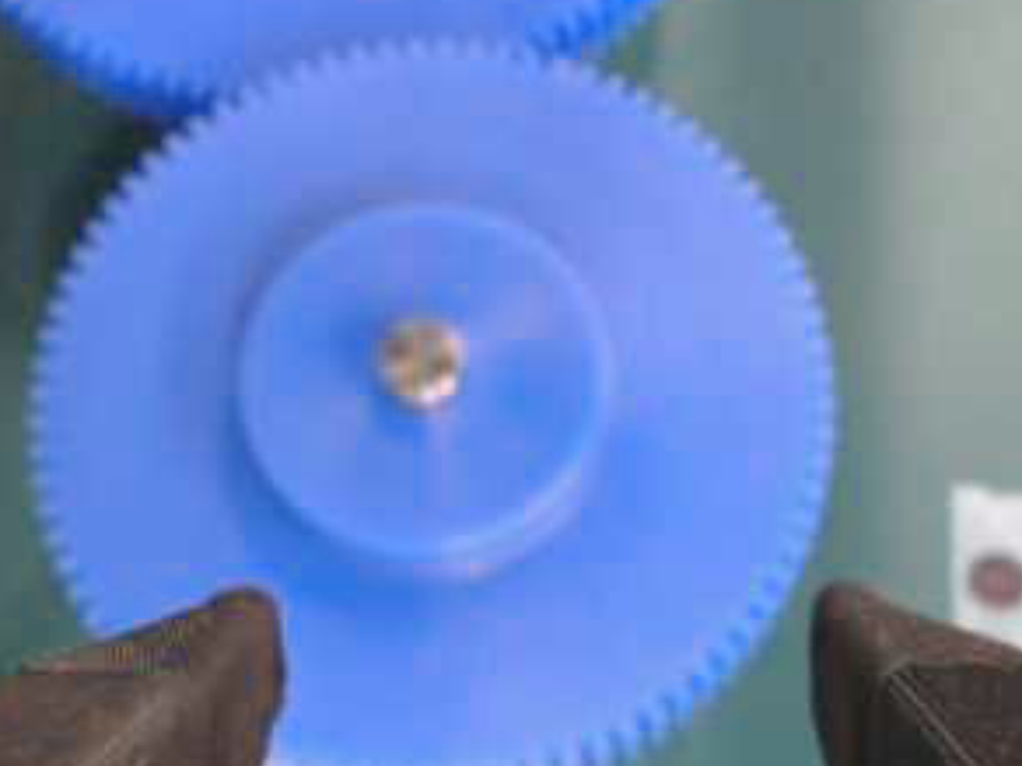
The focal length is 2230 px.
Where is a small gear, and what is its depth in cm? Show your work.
Location: (439, 351)
Endpoints: (138, 171), (742, 660)
Size in pixels = sqrt((742 - 138)**2 + (660 - 171)**2) = 777 px
Physical size ~ 12.1 cm
Depth = focal length * physical size / size in pixels = 2230 * 12.1 / 777 = 34.7 cm
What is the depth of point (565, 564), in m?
0.323
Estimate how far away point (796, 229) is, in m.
0.410
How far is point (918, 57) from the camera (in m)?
0.425
